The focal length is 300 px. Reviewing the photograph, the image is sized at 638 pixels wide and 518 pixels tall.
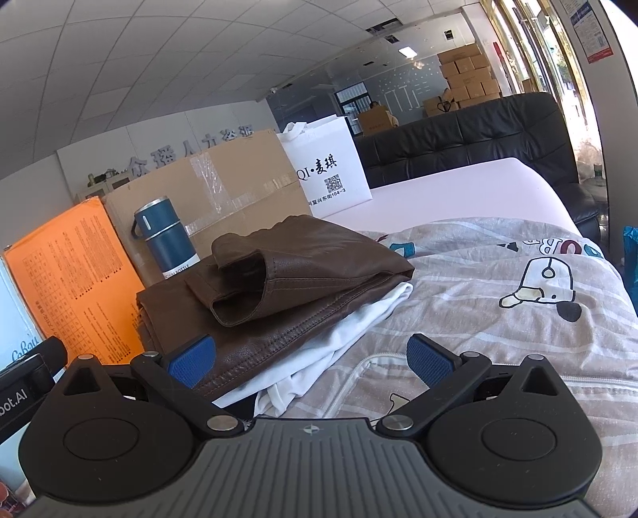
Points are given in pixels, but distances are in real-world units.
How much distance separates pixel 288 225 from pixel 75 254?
33.2 cm

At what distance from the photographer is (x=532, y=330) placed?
15.6 cm

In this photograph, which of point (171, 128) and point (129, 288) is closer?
point (129, 288)

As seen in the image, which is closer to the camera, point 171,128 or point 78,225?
point 78,225

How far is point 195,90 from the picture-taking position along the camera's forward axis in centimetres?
352.6

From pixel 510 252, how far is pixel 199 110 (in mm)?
5207

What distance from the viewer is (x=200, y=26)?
1999 millimetres

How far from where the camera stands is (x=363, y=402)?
194mm

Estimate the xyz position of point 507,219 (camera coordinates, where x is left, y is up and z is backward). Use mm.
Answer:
(-227, 53, -285)

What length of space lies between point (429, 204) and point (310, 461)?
59.4 centimetres

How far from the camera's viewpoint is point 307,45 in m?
3.486

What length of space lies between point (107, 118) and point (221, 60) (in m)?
1.619

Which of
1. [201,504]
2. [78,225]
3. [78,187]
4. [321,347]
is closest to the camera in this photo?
[201,504]

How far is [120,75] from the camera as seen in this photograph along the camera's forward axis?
6.788 ft

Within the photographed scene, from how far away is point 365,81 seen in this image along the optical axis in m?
5.309

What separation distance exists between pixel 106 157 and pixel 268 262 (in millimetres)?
4222

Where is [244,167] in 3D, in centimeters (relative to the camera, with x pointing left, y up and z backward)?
(13.1, 19.7, -56.9)

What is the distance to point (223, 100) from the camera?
14.578 ft

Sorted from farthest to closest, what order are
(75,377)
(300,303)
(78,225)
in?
(78,225) → (300,303) → (75,377)

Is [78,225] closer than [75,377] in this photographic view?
No

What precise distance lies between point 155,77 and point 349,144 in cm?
315.4

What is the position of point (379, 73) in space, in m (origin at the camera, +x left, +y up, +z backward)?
(-1.462, 3.984, -5.141)

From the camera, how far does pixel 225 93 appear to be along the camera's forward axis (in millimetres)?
4204
